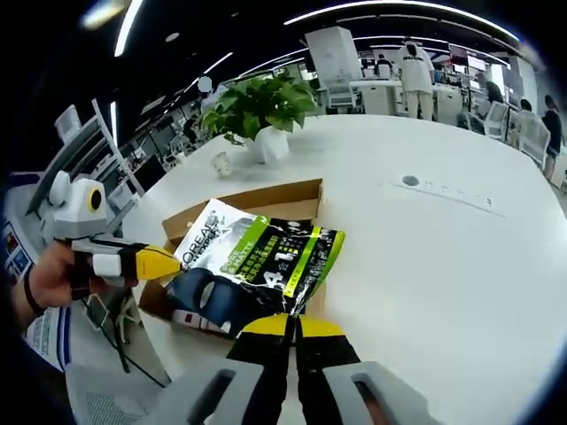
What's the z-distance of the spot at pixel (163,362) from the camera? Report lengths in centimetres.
21.6

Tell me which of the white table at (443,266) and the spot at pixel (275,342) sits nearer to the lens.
spot at pixel (275,342)

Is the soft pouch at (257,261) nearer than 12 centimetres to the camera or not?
No

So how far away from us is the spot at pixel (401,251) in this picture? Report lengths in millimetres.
254

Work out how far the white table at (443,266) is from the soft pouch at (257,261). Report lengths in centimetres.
26.4

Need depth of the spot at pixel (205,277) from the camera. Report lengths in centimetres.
15.3

